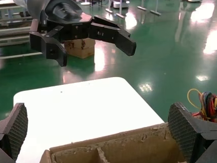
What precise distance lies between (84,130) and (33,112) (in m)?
0.252

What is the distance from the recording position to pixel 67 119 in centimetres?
90.7

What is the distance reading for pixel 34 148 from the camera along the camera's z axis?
0.756 meters

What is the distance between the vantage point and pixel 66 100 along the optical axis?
102.6 centimetres

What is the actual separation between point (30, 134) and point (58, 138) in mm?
114

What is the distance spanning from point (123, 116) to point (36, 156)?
1.306 ft

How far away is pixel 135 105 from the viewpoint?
40.00 inches

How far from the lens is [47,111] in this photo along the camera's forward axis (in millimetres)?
948

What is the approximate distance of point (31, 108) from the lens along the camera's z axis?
0.959 m

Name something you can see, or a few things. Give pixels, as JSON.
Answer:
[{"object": "cardboard box", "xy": [104, 143]}]

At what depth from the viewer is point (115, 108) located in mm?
994

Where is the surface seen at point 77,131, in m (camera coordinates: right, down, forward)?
(-0.122, 0.195, 0.851)

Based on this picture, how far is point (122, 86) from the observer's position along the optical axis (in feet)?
3.769

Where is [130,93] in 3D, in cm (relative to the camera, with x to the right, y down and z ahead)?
(10.4, 5.9, 110.2)
